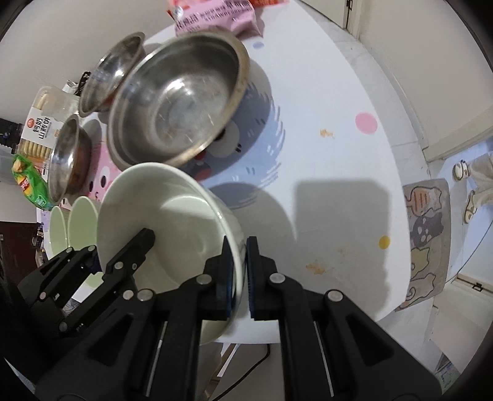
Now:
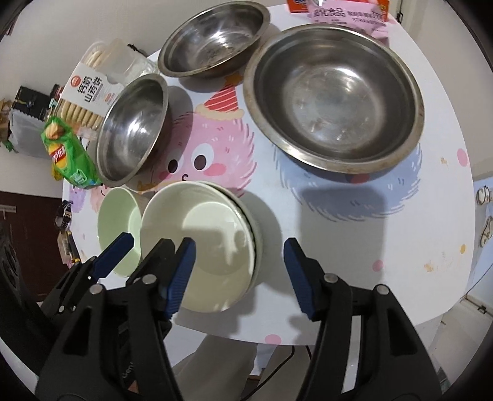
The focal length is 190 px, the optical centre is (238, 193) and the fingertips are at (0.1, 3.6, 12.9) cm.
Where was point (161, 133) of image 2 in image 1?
[77, 162]
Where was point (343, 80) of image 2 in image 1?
[192, 86]
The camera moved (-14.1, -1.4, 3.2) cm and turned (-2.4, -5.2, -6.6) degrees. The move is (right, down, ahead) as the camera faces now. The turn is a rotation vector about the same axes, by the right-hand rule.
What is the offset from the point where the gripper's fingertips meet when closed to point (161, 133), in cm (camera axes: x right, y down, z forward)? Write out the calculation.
Same point in image 1: (77, 162)
Lens distortion: too large to triangulate
Depth: about 21.5 cm
Right of the camera: about -9.6 cm
Down from the camera: about -7.6 cm
Offset = (right, down, depth) - fingertips = (-9.6, -7.6, 21.5) - (0.1, 3.6, 12.9) = (-9.7, -11.2, 8.6) cm
Between the fingers? no
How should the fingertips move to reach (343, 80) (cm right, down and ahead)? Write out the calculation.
Same point in image 1: (192, 86)
Lens distortion: too large to triangulate
Depth: about 17.2 cm
Right of the camera: about 12.6 cm
Down from the camera: about -13.6 cm
Offset = (right, down, depth) - fingertips = (12.6, -13.6, 17.2) - (0.1, 3.6, 12.9) = (12.5, -17.2, 4.3) cm
Between the fingers? no
